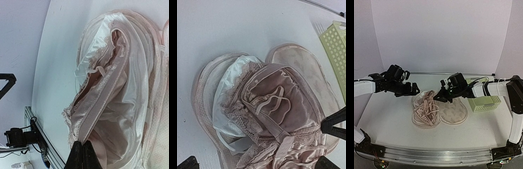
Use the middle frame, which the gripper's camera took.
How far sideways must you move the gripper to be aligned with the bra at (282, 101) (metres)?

right: 0.037

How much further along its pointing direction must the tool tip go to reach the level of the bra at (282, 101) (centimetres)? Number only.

11.8

